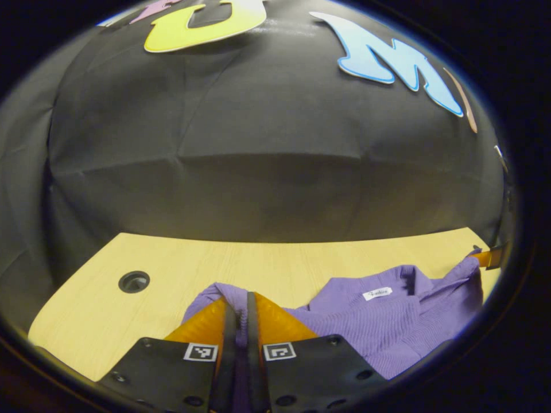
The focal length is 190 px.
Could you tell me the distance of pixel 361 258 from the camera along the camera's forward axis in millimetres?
317

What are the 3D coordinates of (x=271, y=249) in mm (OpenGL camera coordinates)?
(-5, -90, -334)

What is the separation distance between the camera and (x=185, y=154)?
0.291 metres

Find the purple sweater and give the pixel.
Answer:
(390, 327)

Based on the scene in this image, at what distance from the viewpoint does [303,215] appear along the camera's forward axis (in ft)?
1.115

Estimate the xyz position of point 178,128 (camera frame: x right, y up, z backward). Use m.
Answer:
(-0.170, 0.167, -0.273)

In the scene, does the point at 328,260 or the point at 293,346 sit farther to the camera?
the point at 328,260

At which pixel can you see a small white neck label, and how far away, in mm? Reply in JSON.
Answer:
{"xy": [377, 292], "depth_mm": 224}

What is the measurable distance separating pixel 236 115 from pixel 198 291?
0.319 meters

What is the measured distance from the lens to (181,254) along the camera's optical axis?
0.289m

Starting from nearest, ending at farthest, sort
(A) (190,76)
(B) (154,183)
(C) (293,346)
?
(C) (293,346) → (A) (190,76) → (B) (154,183)

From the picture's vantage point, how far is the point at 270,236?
35.9cm

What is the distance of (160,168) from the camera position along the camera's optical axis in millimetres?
300

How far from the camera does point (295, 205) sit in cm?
33.2

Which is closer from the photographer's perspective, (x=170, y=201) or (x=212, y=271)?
(x=212, y=271)

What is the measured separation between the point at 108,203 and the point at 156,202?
0.178m

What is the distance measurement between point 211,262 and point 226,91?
1.108ft

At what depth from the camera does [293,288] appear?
243 millimetres

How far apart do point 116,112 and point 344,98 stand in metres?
0.477
